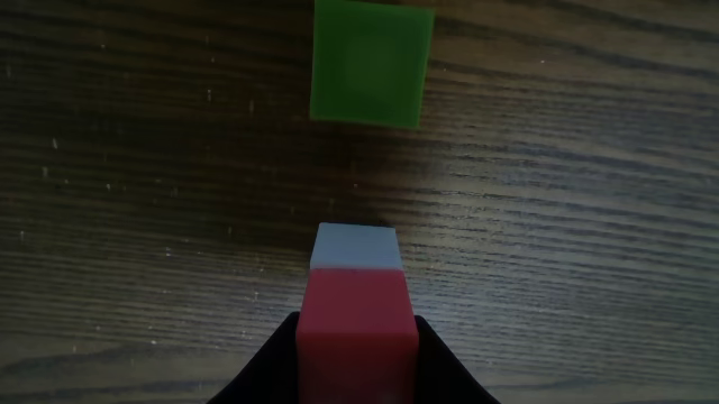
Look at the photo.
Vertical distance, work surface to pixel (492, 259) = 0.000 m
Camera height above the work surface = 0.115 m
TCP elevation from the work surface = 0.037 m
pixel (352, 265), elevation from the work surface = 0.026 m
